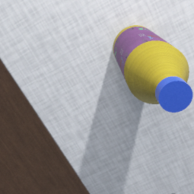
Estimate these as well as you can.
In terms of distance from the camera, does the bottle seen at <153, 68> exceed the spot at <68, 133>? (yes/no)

no

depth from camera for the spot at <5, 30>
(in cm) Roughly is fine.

44 centimeters

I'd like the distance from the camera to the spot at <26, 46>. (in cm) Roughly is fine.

45 centimeters

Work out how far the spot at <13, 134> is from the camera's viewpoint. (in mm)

1458 millimeters

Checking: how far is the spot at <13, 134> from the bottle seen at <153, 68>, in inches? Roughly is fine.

51 inches

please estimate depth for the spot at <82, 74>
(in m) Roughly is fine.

0.47 meters

